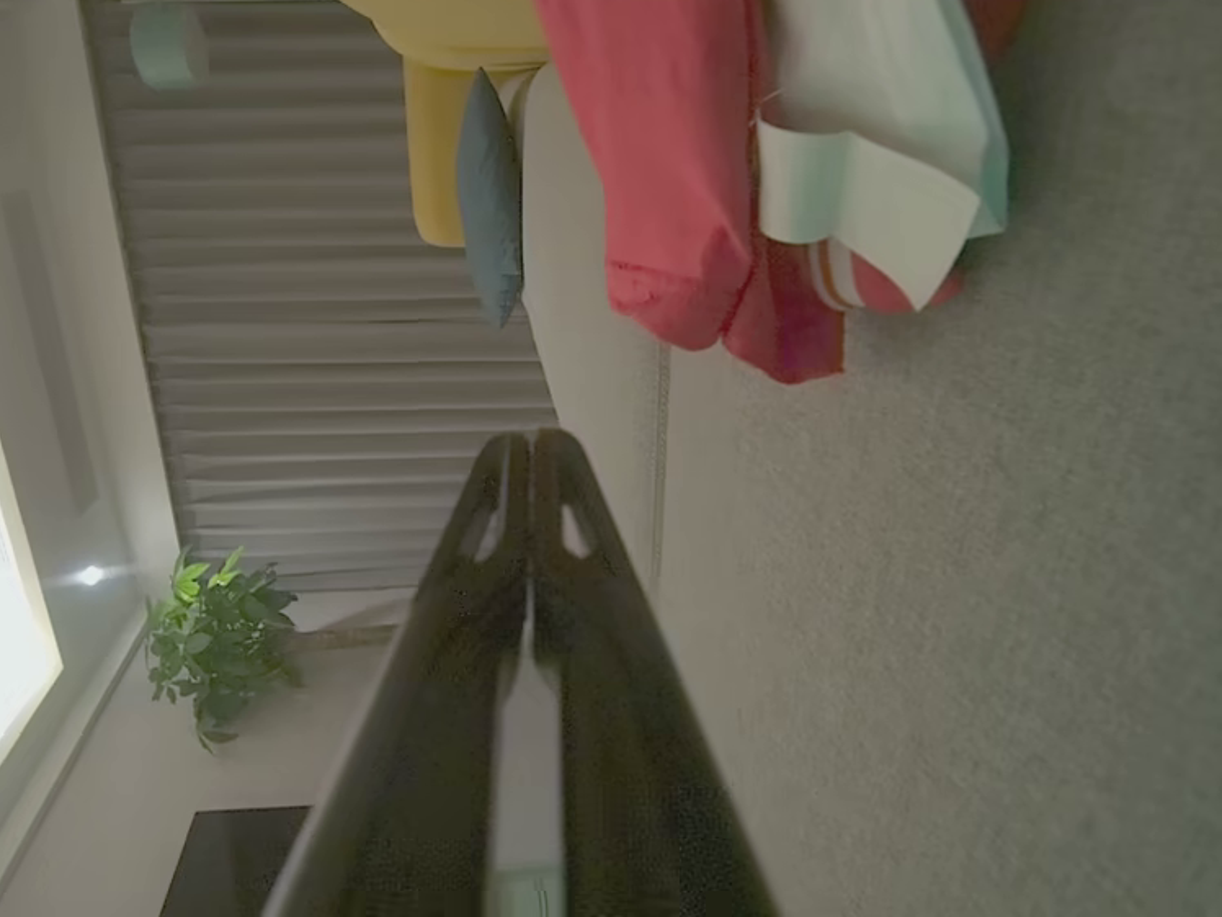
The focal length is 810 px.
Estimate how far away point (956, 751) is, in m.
0.189
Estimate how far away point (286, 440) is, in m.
4.207
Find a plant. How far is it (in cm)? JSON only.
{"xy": [221, 625], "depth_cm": 362.0}
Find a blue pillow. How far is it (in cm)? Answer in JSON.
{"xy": [490, 167], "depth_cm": 177.4}
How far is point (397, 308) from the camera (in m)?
4.006
